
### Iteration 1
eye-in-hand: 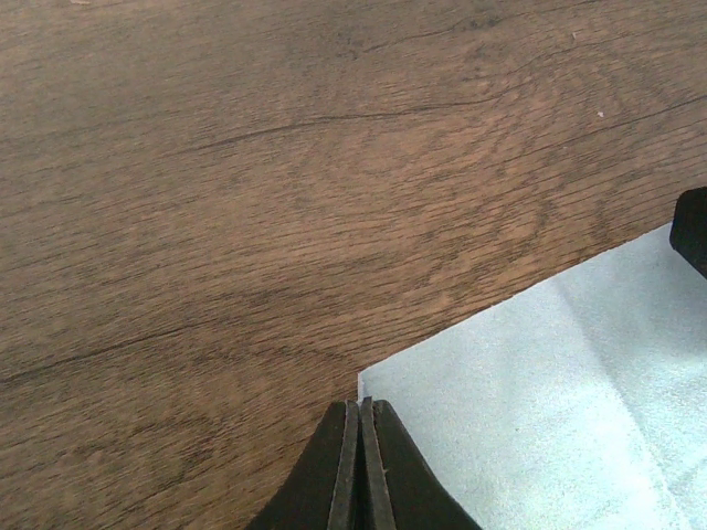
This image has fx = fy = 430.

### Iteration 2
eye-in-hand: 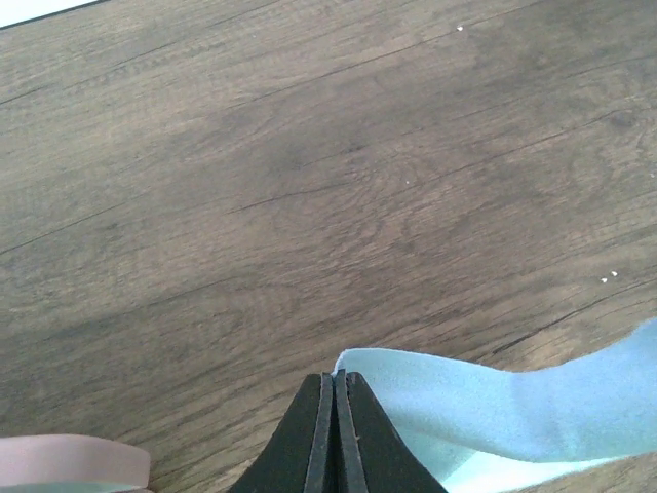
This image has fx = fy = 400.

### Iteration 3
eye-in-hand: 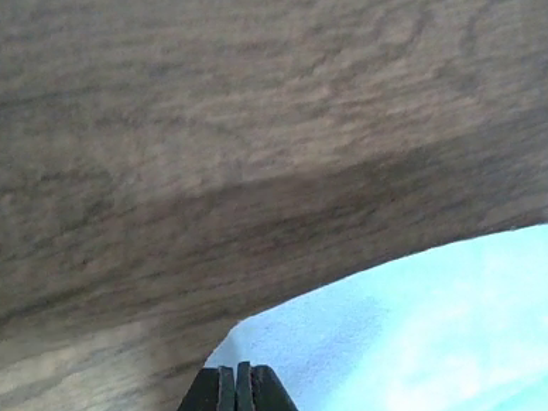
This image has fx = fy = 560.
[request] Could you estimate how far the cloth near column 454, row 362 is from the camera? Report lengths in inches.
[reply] around 5.5 inches
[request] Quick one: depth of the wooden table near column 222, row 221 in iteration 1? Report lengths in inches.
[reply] around 4.3 inches
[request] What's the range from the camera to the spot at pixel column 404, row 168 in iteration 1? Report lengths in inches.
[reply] around 4.6 inches
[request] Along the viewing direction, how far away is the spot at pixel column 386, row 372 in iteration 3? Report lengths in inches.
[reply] around 5.3 inches
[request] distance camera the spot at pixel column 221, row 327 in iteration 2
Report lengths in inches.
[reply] around 9.0 inches
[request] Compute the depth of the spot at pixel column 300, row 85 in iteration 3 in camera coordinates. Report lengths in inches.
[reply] around 5.9 inches
